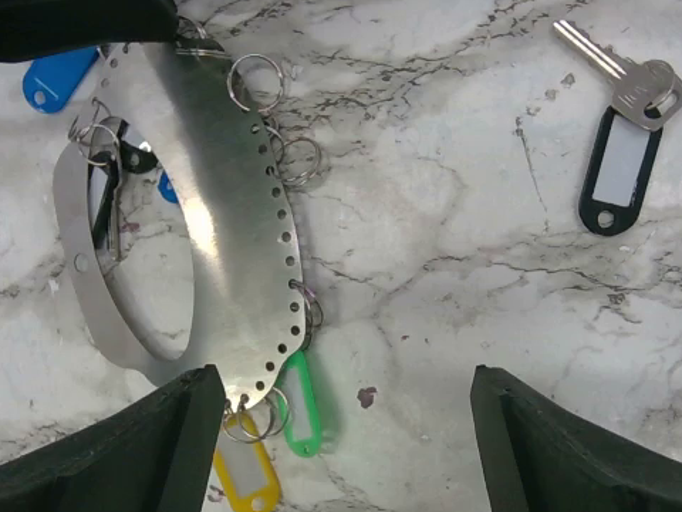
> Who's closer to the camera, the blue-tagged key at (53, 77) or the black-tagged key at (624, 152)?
The black-tagged key
